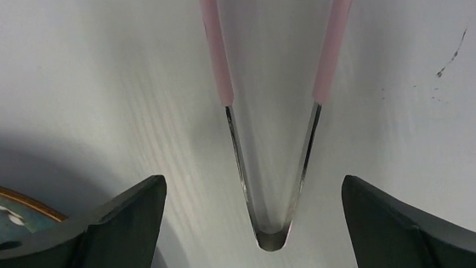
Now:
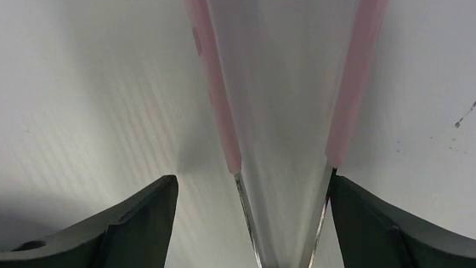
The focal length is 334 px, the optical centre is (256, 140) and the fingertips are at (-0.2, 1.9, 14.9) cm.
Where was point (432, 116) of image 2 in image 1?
[415, 64]
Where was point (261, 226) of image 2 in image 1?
[251, 171]
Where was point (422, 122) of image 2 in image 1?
[405, 70]
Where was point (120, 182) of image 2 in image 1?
[126, 132]
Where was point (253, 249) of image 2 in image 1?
[244, 198]
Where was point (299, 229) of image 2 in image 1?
[287, 174]
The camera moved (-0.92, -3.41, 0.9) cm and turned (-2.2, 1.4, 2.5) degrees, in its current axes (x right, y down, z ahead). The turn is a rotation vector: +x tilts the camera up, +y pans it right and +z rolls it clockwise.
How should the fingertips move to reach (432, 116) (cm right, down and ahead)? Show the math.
Same point in image 1: (415, 64)
Lens distortion: small
Corrected for the turn = (415, 64) rotated by (2.2, -1.4, -2.5) degrees = (403, 45)
Disparity in y = 45 - 116 = -71 px
Pixels from centre = 45 - 140 = -95 px
Depth = (focal length × move down - pixels from centre × move ahead) / disparity = (334 × (-3.41) - (-95) × 0.9) / (-71) = (-1138.94 - (-85.5)) / (-71) = -1053.44 / (-71) = 14.8 cm
Right of the camera = (x - centre x) × depth / focal length = (432 - 256) × 14.8 / 334 = 7.8 cm
Down from the camera = (y - centre y) × depth / focal length = (116 - 140) × 14.8 / 334 = -1.1 cm
From the fingertips = (right, down, depth) - fingertips = (7.8, -1.1, 14.8) - (-0.2, 1.9, 14.9) = (8.0, -3.0, -0.1) cm
Between the fingers? no
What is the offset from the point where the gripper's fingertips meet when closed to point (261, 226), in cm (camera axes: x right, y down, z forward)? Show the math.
Same point in image 1: (251, 171)
Lens distortion: small
Corrected for the turn = (251, 171) rotated by (2.2, -1.4, -2.5) degrees = (244, 158)
Disparity in y = 158 - 226 = -68 px
Pixels from centre = 158 - 140 = 18 px
Depth = (focal length × move down - pixels from centre × move ahead) / disparity = (334 × (-3.41) - 18 × 0.9) / (-68) = (-1138.94 - 16.2) / (-68) = -1155.14 / (-68) = 17.0 cm
Right of the camera = (x - centre x) × depth / focal length = (261 - 256) × 17.0 / 334 = 0.3 cm
Down from the camera = (y - centre y) × depth / focal length = (226 - 140) × 17.0 / 334 = 4.4 cm
From the fingertips = (right, down, depth) - fingertips = (0.3, 4.4, 17.0) - (-0.2, 1.9, 14.9) = (0.5, 2.5, 2.1) cm
Between the fingers? no
